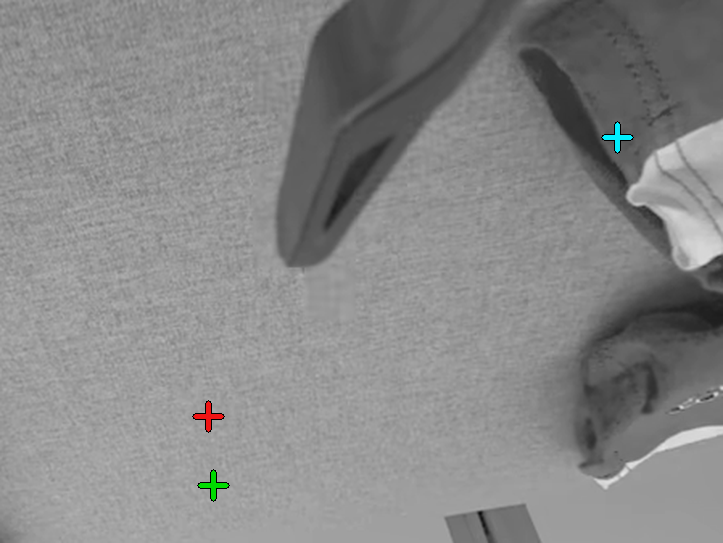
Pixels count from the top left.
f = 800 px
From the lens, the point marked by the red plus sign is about 31.3 cm away.
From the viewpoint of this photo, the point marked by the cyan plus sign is 21.1 cm away.
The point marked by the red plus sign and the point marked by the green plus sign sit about 6.6 cm from each other.
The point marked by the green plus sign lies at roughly 36.3 cm from the camera.
